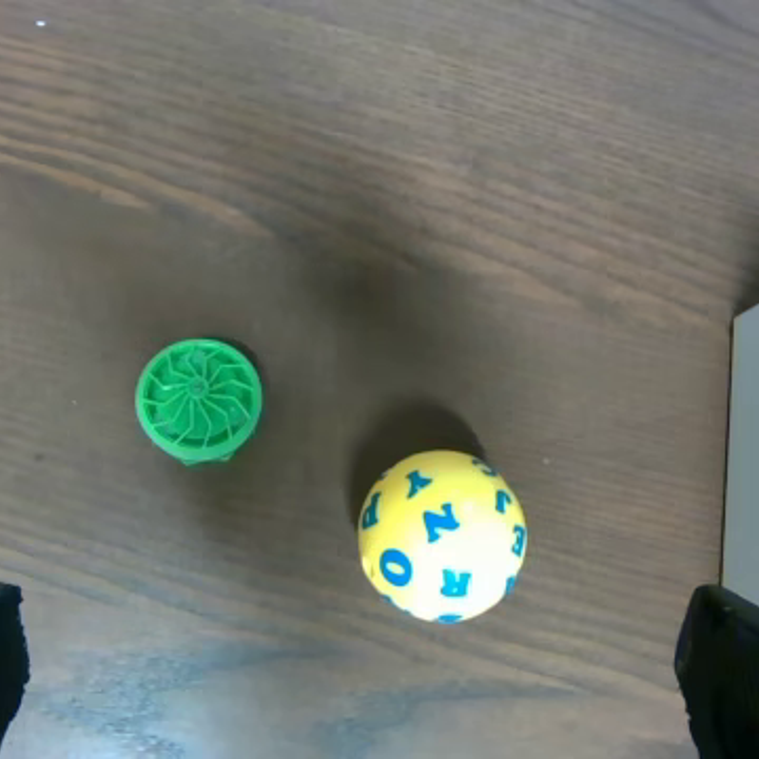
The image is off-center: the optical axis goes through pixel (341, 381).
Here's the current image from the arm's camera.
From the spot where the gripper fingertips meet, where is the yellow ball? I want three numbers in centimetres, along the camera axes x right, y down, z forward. (3.6, 2.1, 14.8)
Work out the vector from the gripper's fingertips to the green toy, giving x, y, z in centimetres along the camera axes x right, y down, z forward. (-5.9, -3.0, 18.9)
